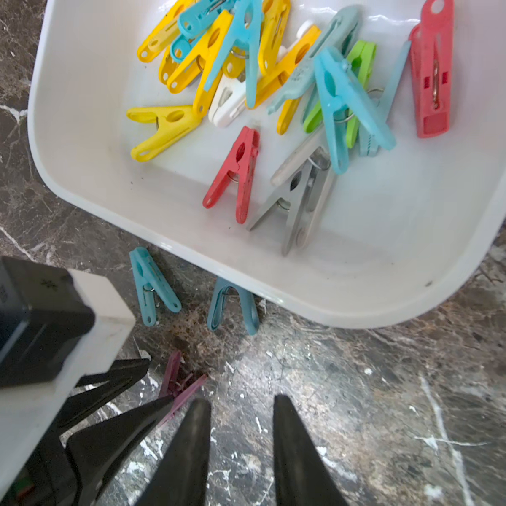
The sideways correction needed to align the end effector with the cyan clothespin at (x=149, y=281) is 6.8 centimetres left.
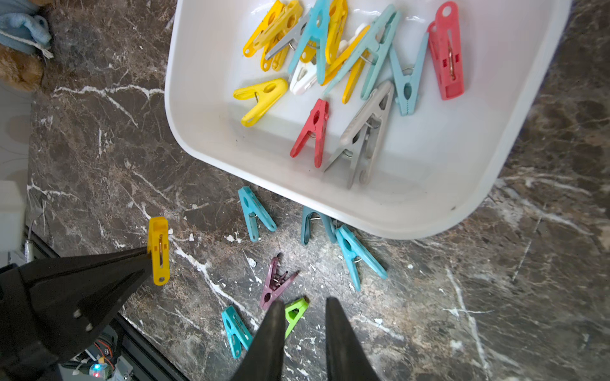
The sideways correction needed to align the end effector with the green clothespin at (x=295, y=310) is 1.0 centimetres left.
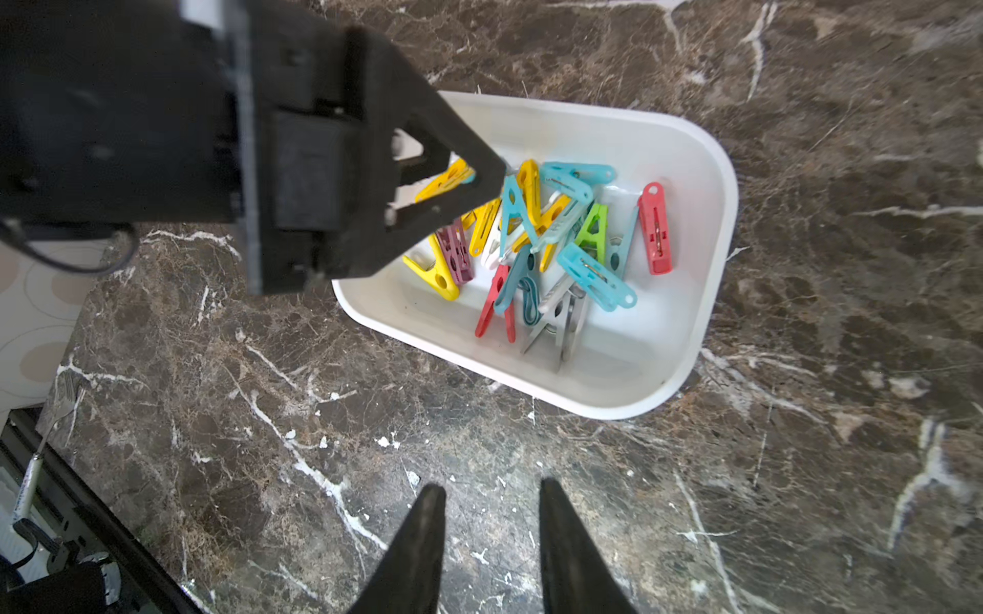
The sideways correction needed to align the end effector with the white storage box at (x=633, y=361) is 9.7 centimetres right.
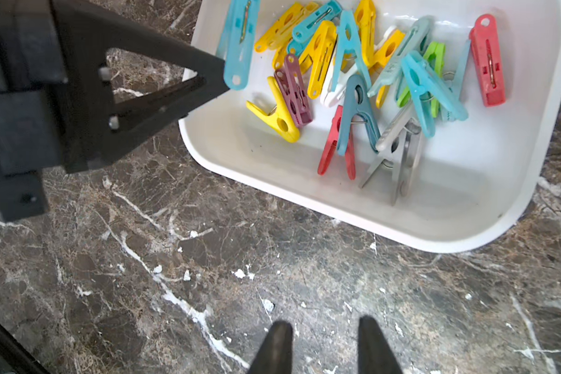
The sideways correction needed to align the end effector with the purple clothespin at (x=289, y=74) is 3.0 centimetres left.
